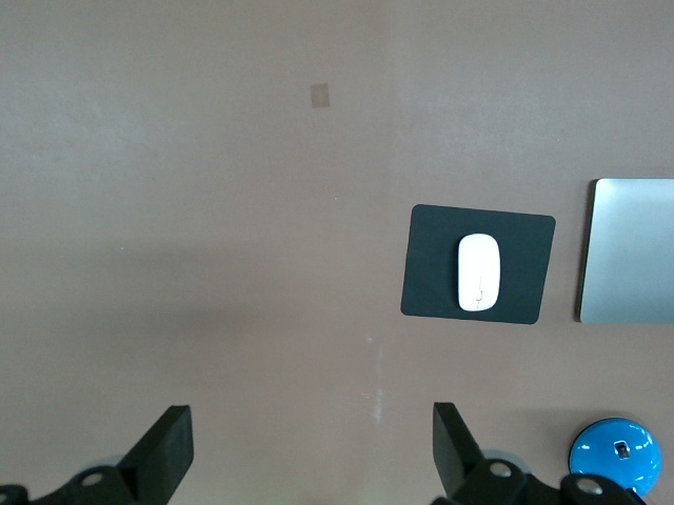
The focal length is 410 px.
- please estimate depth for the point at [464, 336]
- roughly 60.7 centimetres
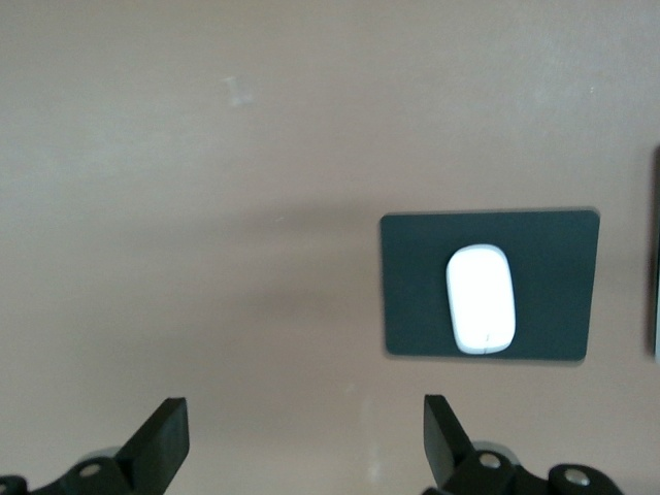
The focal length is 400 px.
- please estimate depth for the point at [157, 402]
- roughly 53.2 centimetres
